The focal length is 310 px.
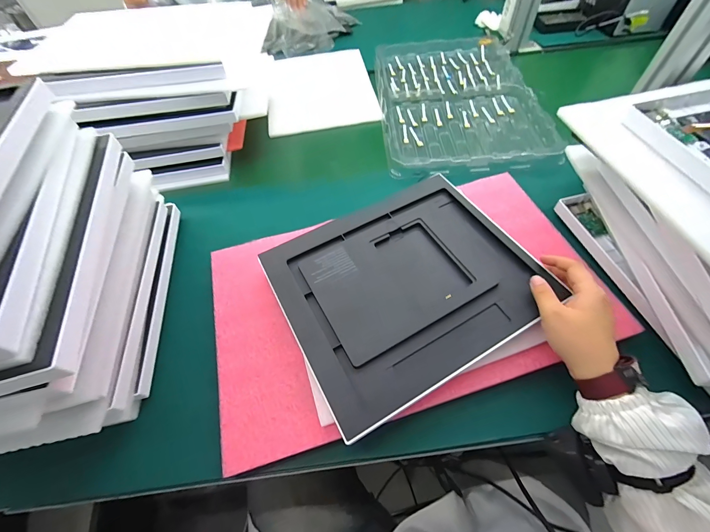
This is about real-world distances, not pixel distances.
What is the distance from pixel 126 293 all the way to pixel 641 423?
0.54 metres

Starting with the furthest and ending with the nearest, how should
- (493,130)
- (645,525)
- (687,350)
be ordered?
(493,130), (687,350), (645,525)

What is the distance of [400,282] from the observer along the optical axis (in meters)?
0.39

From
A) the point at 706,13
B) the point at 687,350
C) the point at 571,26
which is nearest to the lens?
the point at 687,350

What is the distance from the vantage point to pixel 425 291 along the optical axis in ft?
1.25

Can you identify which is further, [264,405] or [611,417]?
[264,405]

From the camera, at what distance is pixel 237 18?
0.59 m

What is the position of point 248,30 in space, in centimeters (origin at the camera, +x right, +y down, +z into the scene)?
(-20.5, -45.4, 60.0)

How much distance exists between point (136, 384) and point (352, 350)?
25.4cm

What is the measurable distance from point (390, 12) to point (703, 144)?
3.413 ft

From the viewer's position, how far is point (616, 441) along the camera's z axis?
10.73 inches

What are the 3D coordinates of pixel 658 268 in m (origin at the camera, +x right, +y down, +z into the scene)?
(0.350, 0.002, 0.359)

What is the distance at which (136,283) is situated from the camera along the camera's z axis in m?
0.40

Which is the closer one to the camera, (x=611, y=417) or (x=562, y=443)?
(x=611, y=417)

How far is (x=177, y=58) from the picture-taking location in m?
0.56

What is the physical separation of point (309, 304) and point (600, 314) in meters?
0.30

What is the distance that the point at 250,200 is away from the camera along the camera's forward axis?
2.196ft

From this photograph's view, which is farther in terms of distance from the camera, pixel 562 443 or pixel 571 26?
pixel 571 26

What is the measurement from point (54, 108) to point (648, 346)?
74.0 centimetres

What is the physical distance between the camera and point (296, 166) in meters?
0.71

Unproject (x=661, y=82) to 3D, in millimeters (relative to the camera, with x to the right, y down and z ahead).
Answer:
(432, -259, 439)

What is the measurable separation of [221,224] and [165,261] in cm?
17.5

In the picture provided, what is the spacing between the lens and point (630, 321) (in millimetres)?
371
